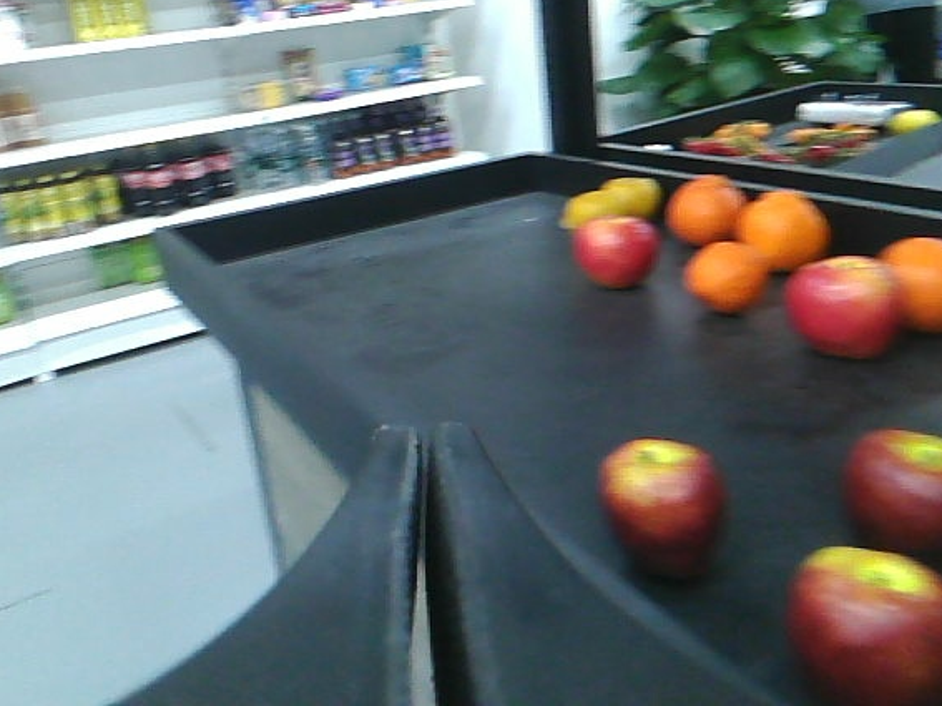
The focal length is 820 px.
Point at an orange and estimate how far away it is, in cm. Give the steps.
Location: (922, 261)
Endpoints: (916, 238), (916, 328)
Apparent size = 328 − 238 = 90 px
Real size ≈ 8.7 cm
Distance = focal length × real size / apparent size = 820 × 8.7 / 90 = 79.3 cm
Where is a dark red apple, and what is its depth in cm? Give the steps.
Location: (841, 299)
Endpoints: (842, 256), (842, 356)
Apparent size = 356 − 256 = 100 px
Real size ≈ 9.2 cm
Distance = focal length × real size / apparent size = 820 × 9.2 / 100 = 75.4 cm
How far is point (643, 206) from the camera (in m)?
1.21
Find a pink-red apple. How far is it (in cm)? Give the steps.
Location: (660, 485)
Endpoints: (653, 574), (667, 438)
Apparent size = √((667 − 653)² + (574 − 438)²) = 137 px
Real size ≈ 8.2 cm
Distance = focal length × real size / apparent size = 820 × 8.2 / 137 = 49.1 cm
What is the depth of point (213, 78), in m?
3.09
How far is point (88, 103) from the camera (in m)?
2.91
